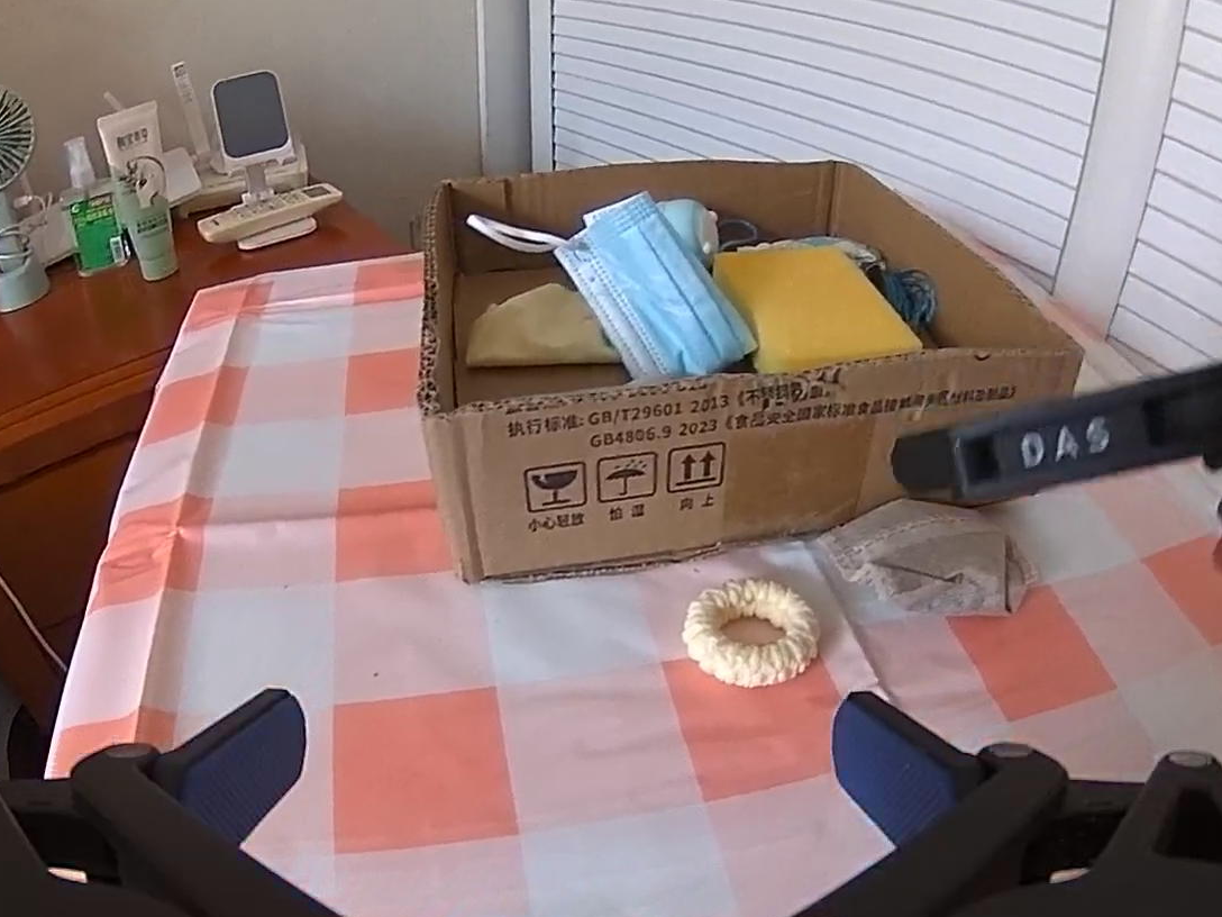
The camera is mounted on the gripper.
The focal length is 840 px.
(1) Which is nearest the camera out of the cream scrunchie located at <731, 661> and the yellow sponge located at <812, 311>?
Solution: The cream scrunchie is the nearer one.
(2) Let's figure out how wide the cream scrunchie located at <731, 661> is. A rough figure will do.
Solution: Just about 45 millimetres.
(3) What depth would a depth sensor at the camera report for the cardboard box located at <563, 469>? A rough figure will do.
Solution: 269 millimetres from the camera.
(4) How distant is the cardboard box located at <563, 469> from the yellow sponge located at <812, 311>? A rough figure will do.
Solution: That's roughly 154 millimetres.
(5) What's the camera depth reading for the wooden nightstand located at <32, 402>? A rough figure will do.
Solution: About 505 millimetres from the camera.
